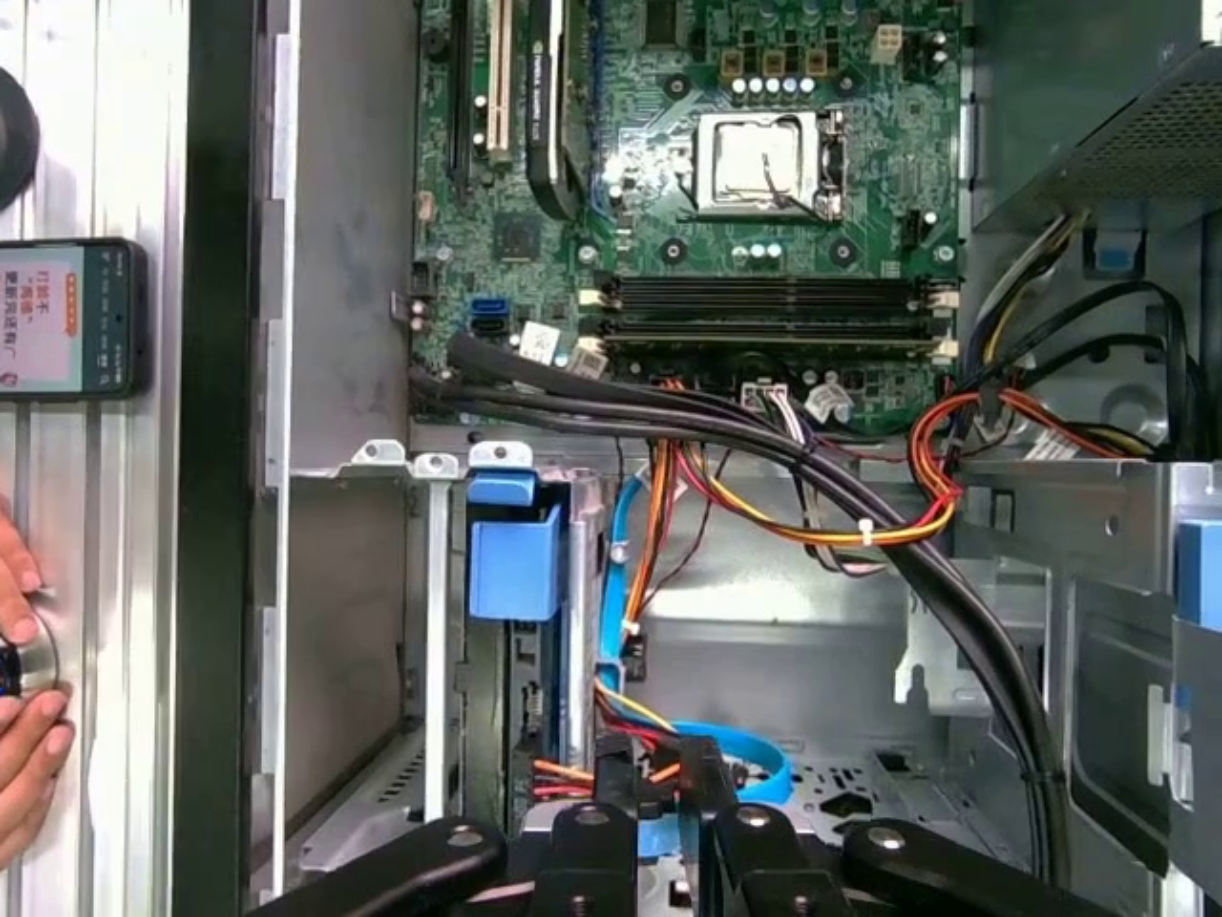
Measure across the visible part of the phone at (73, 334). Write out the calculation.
Physical size ≈ 7.9 cm
Opposite edges: (73, 239), (73, 400)
Size in the image = 400 − 239 = 161 px
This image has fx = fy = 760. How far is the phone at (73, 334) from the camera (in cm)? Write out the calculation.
Depth = focal length × physical size ÷ size in the image = 760 × 7.9 ÷ 161 = 37.3 cm
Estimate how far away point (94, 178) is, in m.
0.381
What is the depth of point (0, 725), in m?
0.361
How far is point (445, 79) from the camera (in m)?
0.348
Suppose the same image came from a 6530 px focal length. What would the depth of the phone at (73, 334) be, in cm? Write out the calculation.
Depth = focal length × physical size ÷ size in the image = 6530 × 7.9 ÷ 161 = 320.4 cm
